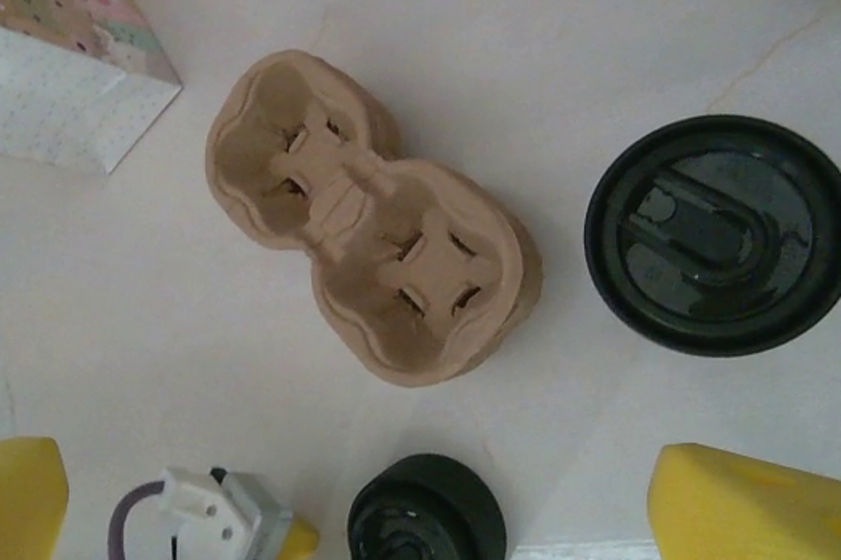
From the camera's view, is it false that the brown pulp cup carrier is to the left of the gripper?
Yes
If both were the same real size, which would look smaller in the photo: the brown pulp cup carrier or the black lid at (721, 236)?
The brown pulp cup carrier
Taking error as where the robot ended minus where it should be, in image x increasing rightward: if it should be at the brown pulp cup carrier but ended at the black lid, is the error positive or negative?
Positive
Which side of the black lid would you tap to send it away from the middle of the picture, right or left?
Left
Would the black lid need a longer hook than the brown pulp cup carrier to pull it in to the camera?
No
